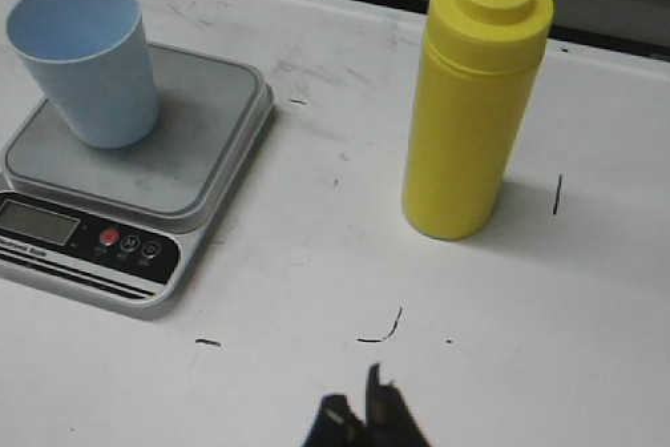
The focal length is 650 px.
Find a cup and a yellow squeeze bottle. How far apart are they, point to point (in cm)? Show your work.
Cup: pixel (76, 31), depth ≈ 40.6 cm
Yellow squeeze bottle: pixel (489, 17), depth ≈ 30.9 cm
Gap across the image ≈ 23.6 cm
Depth gap = 40.6 - 30.9 = 9.7 cm
Distance = √(gap across the image² + depth gap²) = √(23.6² + 9.7²) = 25.5 cm
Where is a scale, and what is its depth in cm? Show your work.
Pixel: (105, 228)
Edges: (28, 117), (214, 221)
Span in pixels = √((214 - 28)² + (221 - 117)²) = 213 px
Physical span ≈ 14.8 cm
Distance from the camera = focal length × physical span / span in pixels = 650 × 14.8 / 213 = 45.2 cm
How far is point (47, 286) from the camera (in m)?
0.414
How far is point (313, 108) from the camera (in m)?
0.511
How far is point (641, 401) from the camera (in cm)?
38.5
